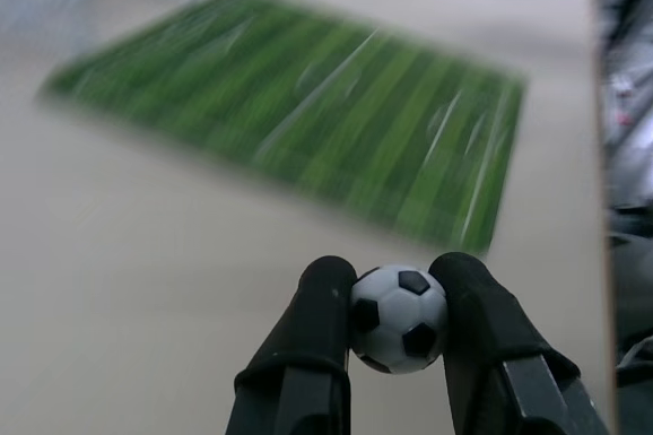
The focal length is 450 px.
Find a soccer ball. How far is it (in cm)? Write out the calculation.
Location: (398, 299)
Opposite edges: (399, 266), (399, 373)
Apparent span = 373 - 266 = 107 px
Physical span ≈ 2.1 cm
Distance from the camera = focal length * physical span / apparent span = 450 * 2.1 / 107 = 8.8 cm
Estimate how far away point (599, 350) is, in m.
0.175
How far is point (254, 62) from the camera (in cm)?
28.3
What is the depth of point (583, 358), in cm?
17.1
